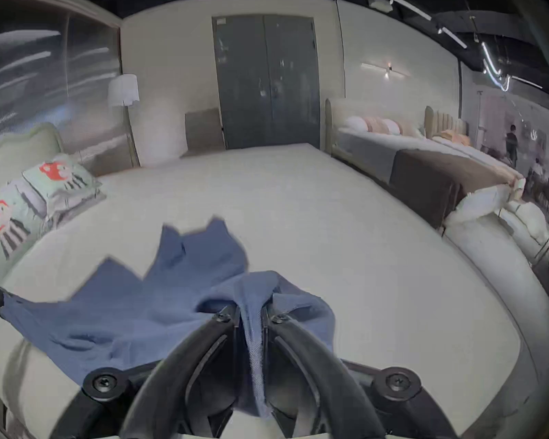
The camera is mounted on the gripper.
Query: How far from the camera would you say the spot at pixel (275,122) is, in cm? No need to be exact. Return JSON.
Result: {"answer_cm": 261}
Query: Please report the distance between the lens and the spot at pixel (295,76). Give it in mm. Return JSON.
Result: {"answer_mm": 2293}
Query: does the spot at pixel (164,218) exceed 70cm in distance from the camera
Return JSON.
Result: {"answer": false}
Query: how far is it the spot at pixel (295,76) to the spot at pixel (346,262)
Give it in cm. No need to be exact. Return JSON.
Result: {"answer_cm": 288}
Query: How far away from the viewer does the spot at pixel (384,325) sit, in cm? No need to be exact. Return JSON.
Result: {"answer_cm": 23}
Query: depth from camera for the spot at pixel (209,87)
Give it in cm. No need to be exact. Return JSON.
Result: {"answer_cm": 214}
